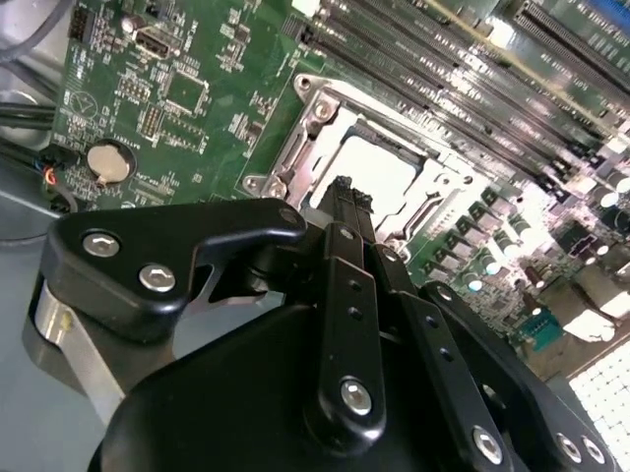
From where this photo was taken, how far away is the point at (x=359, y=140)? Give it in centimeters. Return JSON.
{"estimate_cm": 17.8}

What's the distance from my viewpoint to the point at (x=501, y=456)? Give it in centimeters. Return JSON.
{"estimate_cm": 6.3}

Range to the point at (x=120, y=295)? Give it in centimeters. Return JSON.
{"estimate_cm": 6.6}

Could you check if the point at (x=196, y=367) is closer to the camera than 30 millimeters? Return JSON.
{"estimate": false}

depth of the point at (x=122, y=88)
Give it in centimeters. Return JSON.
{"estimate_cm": 17.5}

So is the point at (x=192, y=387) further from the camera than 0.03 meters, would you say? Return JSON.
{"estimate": true}

